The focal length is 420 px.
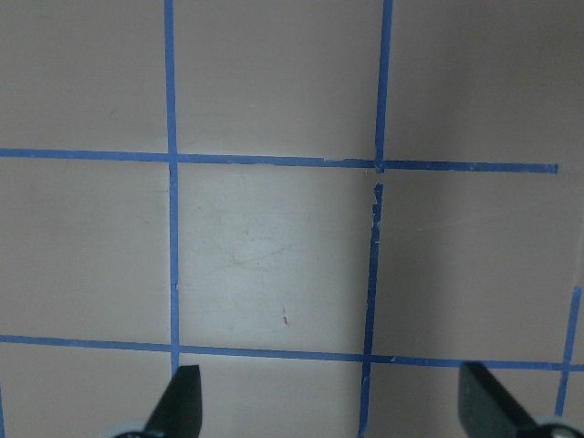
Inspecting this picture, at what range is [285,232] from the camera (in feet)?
1.645

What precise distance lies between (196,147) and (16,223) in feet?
0.801

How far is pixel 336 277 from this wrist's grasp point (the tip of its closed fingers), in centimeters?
35.0

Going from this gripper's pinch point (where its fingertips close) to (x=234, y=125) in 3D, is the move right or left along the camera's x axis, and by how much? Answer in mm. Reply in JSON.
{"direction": "left", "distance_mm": 81}

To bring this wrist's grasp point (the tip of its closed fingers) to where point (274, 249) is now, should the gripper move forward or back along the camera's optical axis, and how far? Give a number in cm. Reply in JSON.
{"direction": "forward", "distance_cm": 34.6}

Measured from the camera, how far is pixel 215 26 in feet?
1.530

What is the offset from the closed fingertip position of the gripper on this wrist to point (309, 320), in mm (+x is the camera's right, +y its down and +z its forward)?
(6, 65, 358)

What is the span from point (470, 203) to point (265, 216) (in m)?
0.236

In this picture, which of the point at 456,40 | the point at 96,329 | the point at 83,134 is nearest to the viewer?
the point at 456,40

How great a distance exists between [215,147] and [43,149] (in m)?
0.206

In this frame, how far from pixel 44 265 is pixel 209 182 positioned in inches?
9.24

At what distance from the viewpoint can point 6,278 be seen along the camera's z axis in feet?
1.735

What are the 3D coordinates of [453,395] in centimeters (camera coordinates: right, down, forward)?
(19.8, 21.7, 52.4)

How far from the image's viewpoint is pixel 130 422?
1.818ft

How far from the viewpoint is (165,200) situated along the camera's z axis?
0.503m

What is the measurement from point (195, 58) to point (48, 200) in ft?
0.806

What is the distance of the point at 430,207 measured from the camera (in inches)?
19.17

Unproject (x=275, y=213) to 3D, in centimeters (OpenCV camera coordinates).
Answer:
(-2.3, -0.8, 49.8)

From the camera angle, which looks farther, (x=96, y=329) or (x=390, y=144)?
(x=96, y=329)

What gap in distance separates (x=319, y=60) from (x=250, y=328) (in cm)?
32.7

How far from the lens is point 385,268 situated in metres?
0.502

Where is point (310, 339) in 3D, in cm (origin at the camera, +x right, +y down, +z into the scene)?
(2.0, 14.7, 52.2)

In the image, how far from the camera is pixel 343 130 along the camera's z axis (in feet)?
1.568

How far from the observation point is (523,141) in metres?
0.469

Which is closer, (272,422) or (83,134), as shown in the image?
(83,134)

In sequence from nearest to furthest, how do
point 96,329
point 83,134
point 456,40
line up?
point 456,40 → point 83,134 → point 96,329

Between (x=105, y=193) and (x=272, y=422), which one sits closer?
(x=105, y=193)
